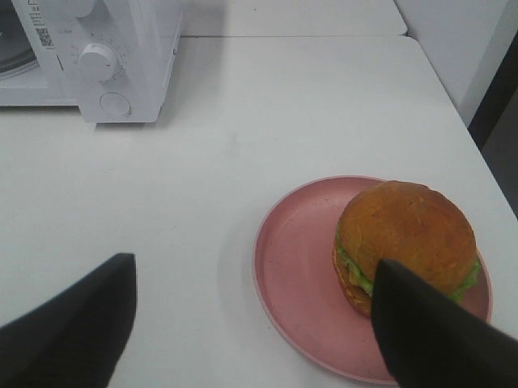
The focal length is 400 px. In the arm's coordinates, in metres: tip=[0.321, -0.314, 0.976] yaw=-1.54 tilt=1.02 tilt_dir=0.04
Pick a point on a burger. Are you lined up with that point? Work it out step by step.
Burger: pixel (404, 239)
Spot straight below the gripper: below the picture
Offset right in the picture ≈ 0.099 m
Offset up in the picture ≈ 0.099 m
Picture right, in the arm's axes = (cos(yaw), sin(yaw)) = (cos(-1.54), sin(-1.54)) = (0.031, -1.000)
Picture up, in the arm's axes = (-sin(yaw), cos(yaw)) = (1.000, 0.031)
Move = offset right × picture right + offset up × picture up = 0.099 × (0.031, -1.000) + 0.099 × (1.000, 0.031) = (0.102, -0.096) m
New position = tip + move = (0.321, -0.314) + (0.102, -0.096) = (0.423, -0.410) m
Distance to move = √(0.102² + (-0.096)²) = 0.140 m
Lined up (within 0.02 m)? 0.140 ≥ 0.02, so no
